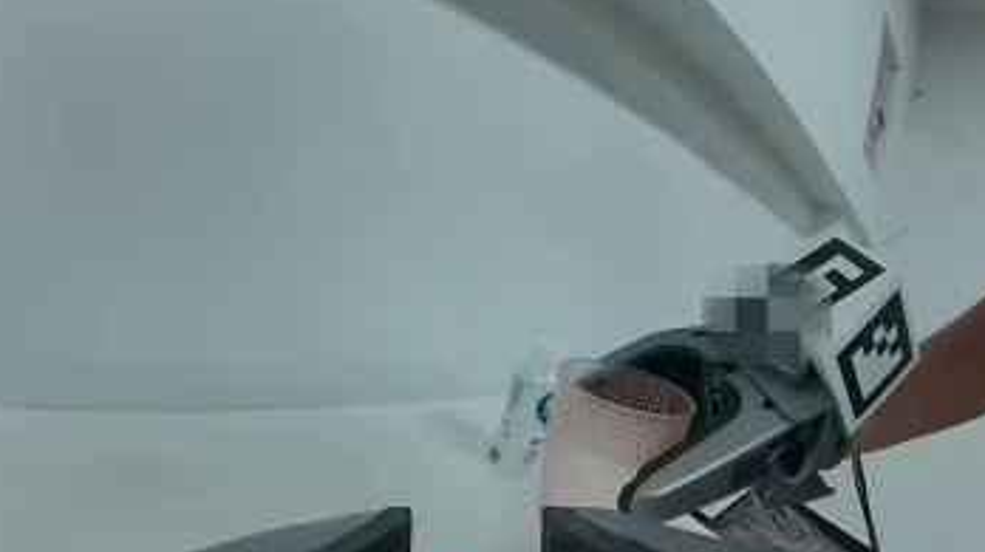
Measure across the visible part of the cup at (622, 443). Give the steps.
True span ≈ 6.2 cm
Edges: (546, 428), (665, 452)
Apparent span = √((665 - 546)² + (452 - 428)²) = 121 px
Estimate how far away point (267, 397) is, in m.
0.54
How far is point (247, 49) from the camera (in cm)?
40.1
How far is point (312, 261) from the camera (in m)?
0.53
